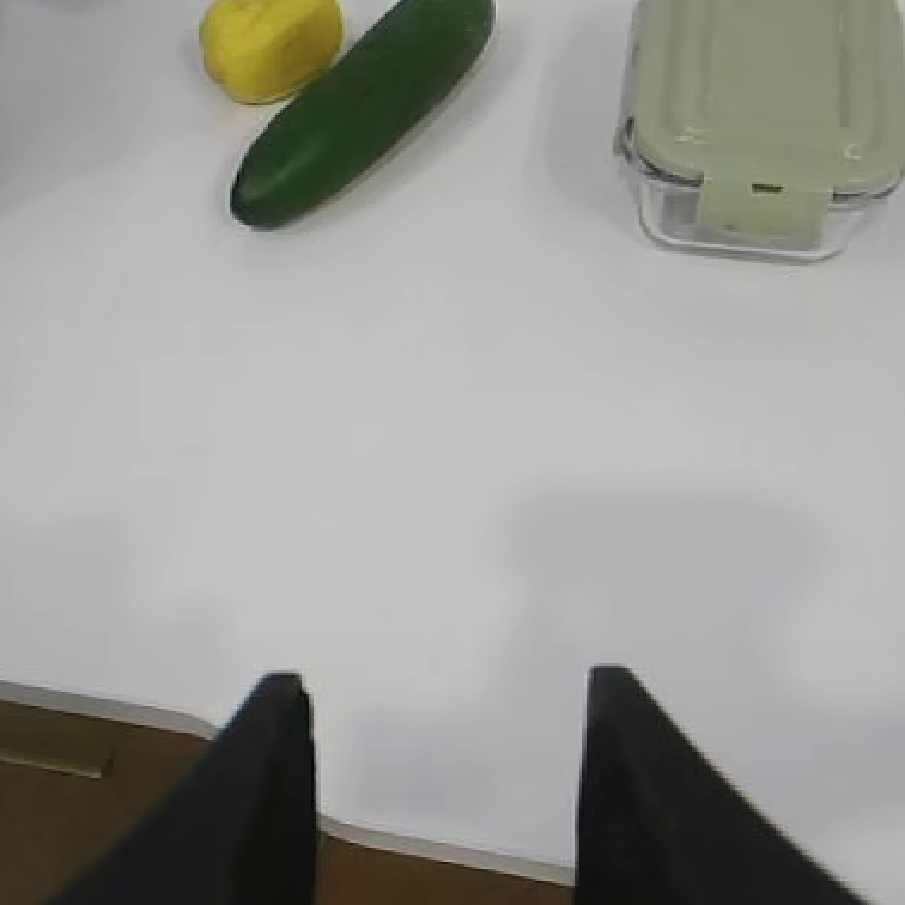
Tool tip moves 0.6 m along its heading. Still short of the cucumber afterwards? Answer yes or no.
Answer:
no
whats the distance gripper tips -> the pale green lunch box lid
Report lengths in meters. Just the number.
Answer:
0.395
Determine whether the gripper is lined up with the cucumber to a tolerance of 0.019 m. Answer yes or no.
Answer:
no
